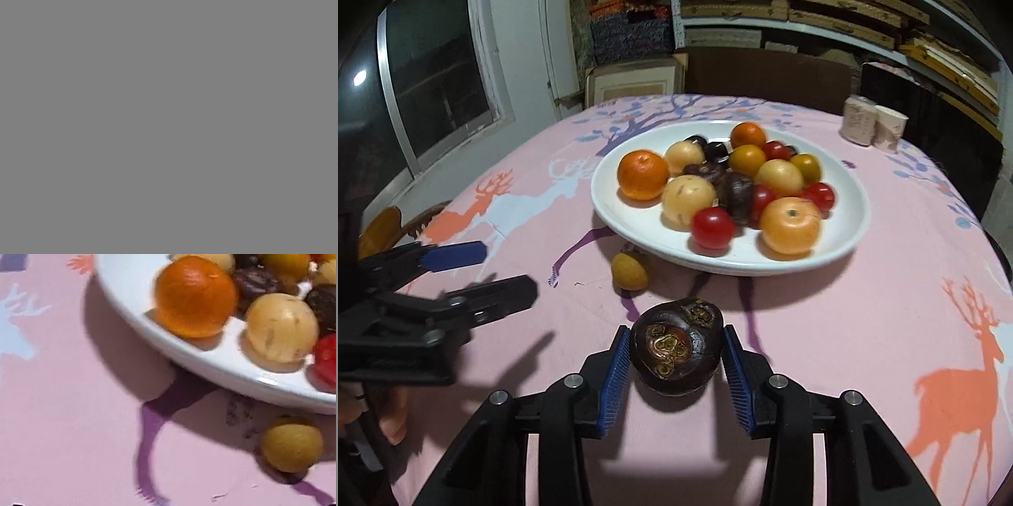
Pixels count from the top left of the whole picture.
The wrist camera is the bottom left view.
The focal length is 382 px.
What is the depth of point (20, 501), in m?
0.15
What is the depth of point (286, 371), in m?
0.21
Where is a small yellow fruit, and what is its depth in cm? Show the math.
Location: (292, 444)
Endpoints: (270, 468), (312, 424)
Size in the image = sqrt((312 - 270)^2 + (468 - 424)^2) = 61 px
Actual size: about 2.9 cm
Depth = focal length * actual size / size in the image = 382 * 2.9 / 61 = 18.2 cm
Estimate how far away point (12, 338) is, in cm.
21.5
